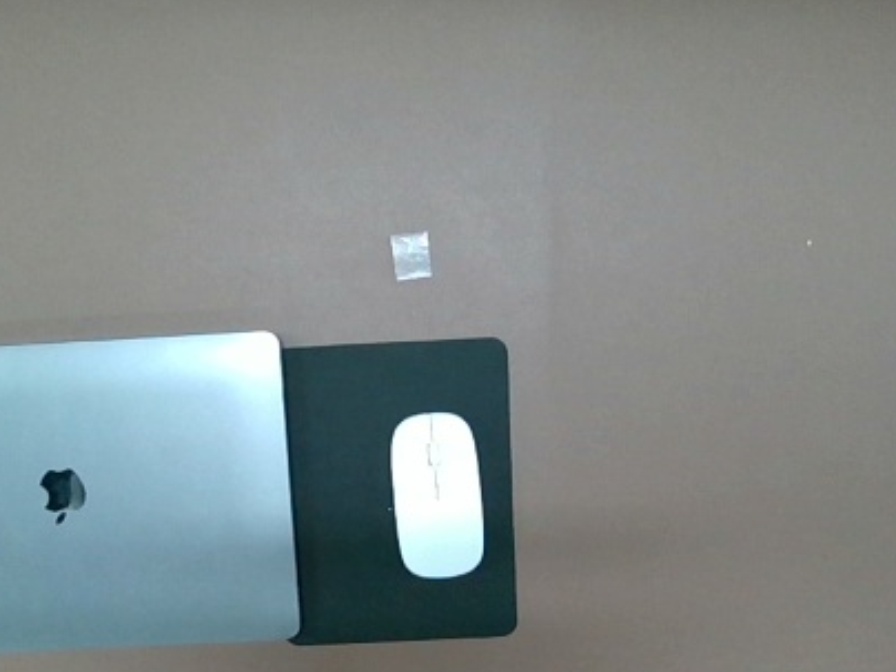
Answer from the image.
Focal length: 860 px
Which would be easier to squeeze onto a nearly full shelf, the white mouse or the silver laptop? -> the white mouse
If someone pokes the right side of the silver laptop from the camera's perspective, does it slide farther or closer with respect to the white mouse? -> farther
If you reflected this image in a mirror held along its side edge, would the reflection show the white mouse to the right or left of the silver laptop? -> left
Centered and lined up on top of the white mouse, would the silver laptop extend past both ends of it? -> yes
